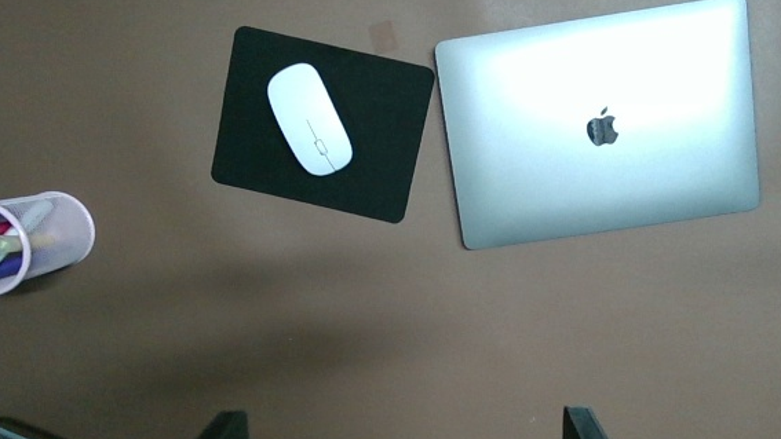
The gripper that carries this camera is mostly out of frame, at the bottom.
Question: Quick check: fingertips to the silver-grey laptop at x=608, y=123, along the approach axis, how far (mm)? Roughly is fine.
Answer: Around 375 millimetres

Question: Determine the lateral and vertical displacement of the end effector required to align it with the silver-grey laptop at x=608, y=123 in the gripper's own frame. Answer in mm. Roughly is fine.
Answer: Right 173 millimetres / up 125 millimetres

